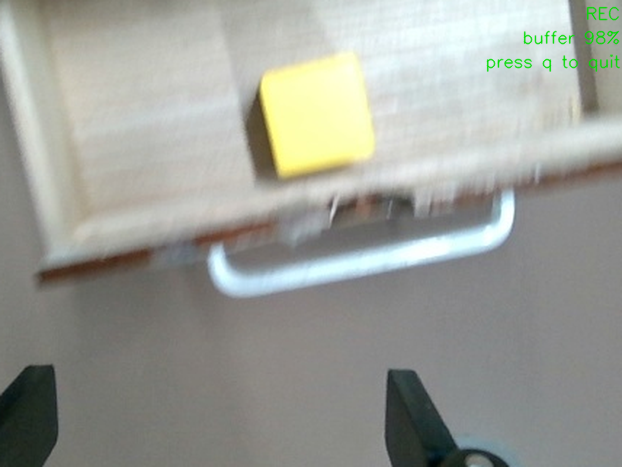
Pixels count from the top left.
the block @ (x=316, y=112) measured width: 5.1 centimeters
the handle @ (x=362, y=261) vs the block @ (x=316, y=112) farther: The handle
